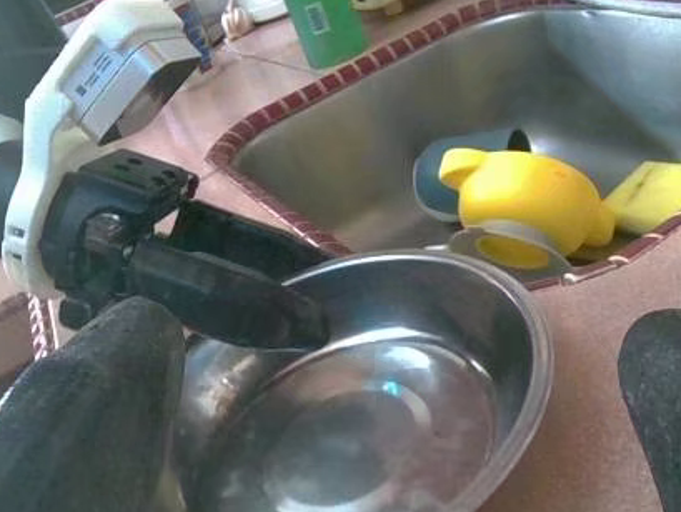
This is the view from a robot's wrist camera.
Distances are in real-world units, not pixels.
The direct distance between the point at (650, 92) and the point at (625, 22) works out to 56 mm.
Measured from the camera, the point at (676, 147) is 519 mm away.
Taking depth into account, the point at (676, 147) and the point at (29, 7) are 680 mm apart.
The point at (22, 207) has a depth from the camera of 230 mm.
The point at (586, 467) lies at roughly 177 mm from the camera.
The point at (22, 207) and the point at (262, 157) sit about 357 mm from each other.
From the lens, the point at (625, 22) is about 510 mm away.
